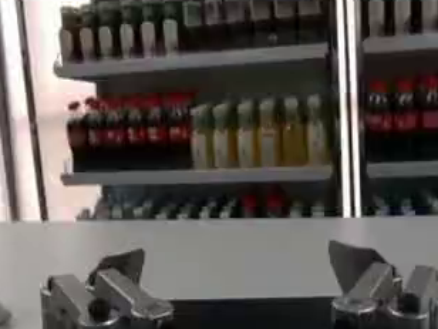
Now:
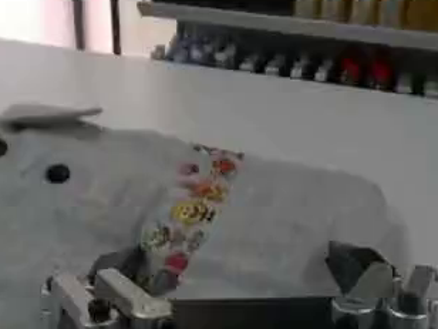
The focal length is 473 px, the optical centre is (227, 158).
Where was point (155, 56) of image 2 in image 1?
[82, 218]
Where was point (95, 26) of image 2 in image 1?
[27, 199]
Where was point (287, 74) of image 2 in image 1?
[198, 217]
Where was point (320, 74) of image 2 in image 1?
[225, 213]
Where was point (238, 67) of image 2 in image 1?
[154, 217]
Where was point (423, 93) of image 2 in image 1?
[311, 215]
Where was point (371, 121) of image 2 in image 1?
[202, 239]
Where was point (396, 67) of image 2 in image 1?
[286, 198]
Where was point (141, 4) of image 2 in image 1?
[64, 176]
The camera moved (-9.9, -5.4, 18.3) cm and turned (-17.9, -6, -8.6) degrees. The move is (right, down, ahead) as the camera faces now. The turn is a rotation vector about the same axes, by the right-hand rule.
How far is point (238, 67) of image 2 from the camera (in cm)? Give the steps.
In image 1: (154, 217)
Lens distortion: small
Corrected for the turn = (154, 217) rotated by (17.9, 6, 8.6) degrees = (207, 60)
Disparity in x = 207 - 238 = -31 px
Pixels from centre = 207 - 227 = -20 px
Depth = (focal length * move right - pixels from centre * move ahead) / disparity = (473 * (-9.9) - (-20) * 18.3) / (-31) = (-4682.7 - (-366)) / (-31) = -4316.7 / (-31) = 139.2 cm
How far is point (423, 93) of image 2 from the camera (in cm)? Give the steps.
In image 1: (311, 215)
Lens distortion: small
Corrected for the turn = (311, 215) rotated by (17.9, 6, 8.6) degrees = (366, 82)
Disparity in x = 366 - 423 = -57 px
Pixels from centre = 366 - 227 = 139 px
Depth = (focal length * move right - pixels from centre * move ahead) / disparity = (473 * (-9.9) - 139 * 18.3) / (-57) = (-4682.7 - 2543.7) / (-57) = -7226.4 / (-57) = 126.8 cm
